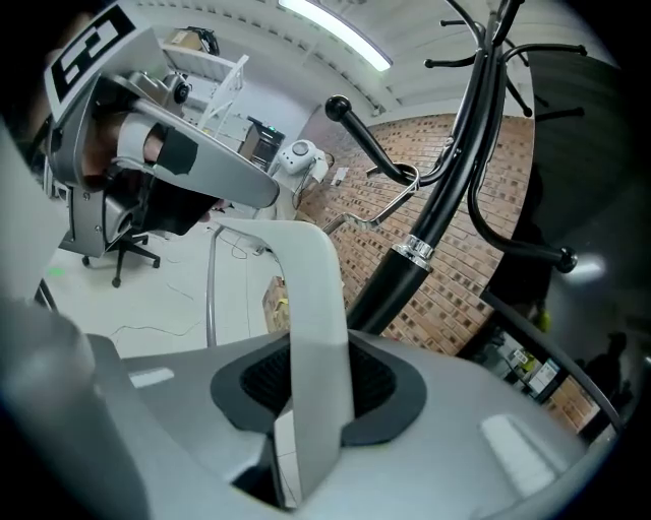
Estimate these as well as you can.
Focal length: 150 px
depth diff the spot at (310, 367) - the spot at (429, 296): -713 mm.
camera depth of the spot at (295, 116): 3844 mm.
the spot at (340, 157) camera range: 2056 mm.
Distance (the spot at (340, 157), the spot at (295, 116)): 3669 mm.
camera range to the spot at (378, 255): 1172 mm.
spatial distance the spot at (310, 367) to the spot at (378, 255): 1180 mm.
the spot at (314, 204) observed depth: 2253 mm.
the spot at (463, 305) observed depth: 632 mm.
